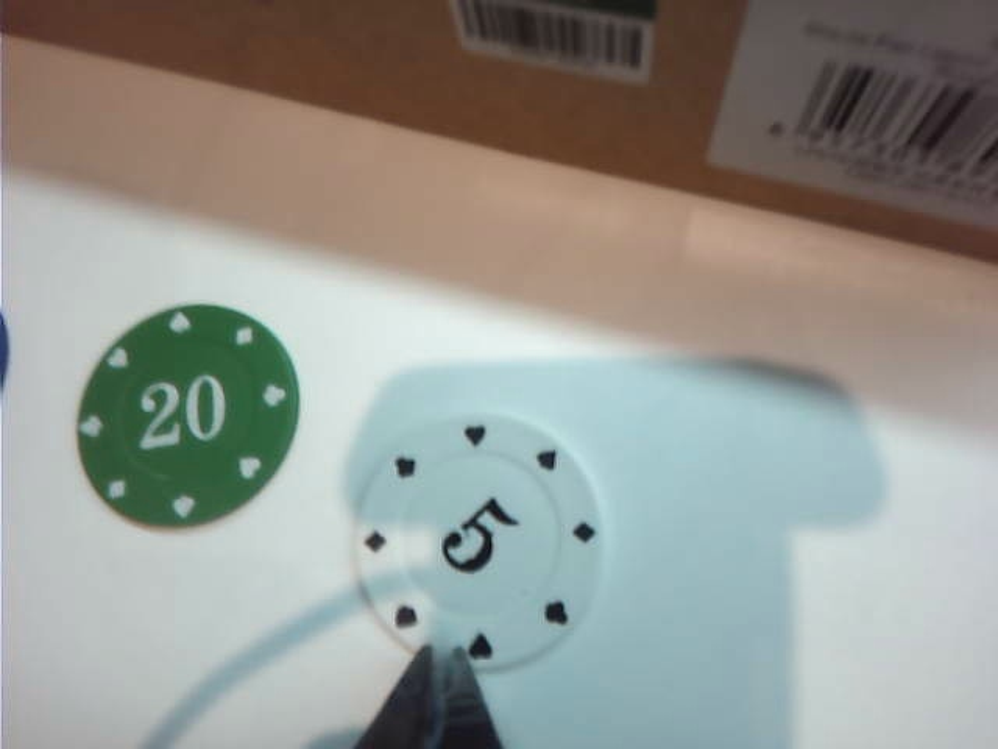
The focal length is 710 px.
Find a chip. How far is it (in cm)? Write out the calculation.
Pixel: (189, 409)
Edge pixels: (135, 520), (239, 312)
Apparent size = √((239 - 135)² + (520 - 312)²) = 233 px
Actual size ≈ 3.9 cm
Depth = focal length · actual size / apparent size = 710 · 3.9 / 233 = 11.9 cm
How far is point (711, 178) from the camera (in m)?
0.120
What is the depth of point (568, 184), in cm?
12.5
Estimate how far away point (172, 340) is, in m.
0.126
